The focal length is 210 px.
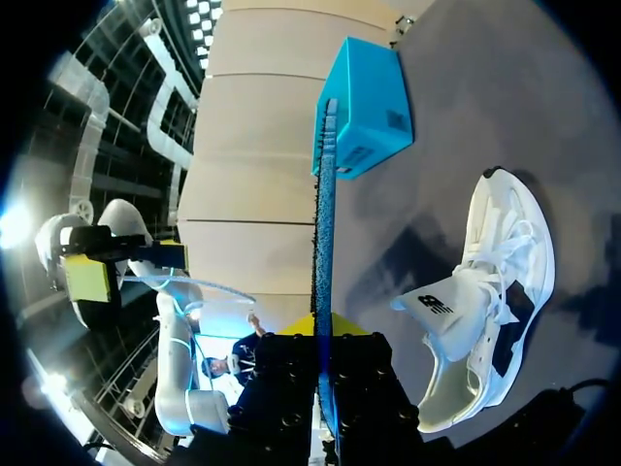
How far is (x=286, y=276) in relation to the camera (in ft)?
6.080

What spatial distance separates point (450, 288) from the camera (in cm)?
12.4

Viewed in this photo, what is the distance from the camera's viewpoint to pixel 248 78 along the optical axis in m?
1.358

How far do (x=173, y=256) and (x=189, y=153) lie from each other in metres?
6.415

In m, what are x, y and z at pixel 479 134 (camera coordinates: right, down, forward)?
(0.218, -0.146, 0.196)

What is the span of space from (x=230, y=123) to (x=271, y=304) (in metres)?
1.795

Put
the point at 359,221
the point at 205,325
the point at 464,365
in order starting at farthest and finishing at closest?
1. the point at 205,325
2. the point at 359,221
3. the point at 464,365

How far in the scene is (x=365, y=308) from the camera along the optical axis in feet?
1.845

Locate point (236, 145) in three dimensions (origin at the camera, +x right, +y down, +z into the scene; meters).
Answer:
(-0.796, -0.848, 1.591)

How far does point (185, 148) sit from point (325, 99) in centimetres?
611.3

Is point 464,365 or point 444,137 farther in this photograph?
point 444,137

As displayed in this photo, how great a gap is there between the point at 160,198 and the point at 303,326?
6331 mm

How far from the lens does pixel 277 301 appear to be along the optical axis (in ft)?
6.492

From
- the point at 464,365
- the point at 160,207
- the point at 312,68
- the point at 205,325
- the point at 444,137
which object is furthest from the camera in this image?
the point at 160,207

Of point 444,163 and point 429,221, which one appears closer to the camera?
point 444,163

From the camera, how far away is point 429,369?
274mm

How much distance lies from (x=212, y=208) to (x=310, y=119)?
118.1 cm

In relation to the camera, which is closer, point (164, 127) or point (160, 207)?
point (164, 127)

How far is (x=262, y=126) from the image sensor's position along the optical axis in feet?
5.205

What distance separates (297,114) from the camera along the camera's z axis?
5.294ft

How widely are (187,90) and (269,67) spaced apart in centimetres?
494.5

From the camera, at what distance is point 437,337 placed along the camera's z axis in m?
0.094

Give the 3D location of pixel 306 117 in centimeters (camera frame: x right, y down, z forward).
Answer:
(-16.6, -111.3, 164.6)
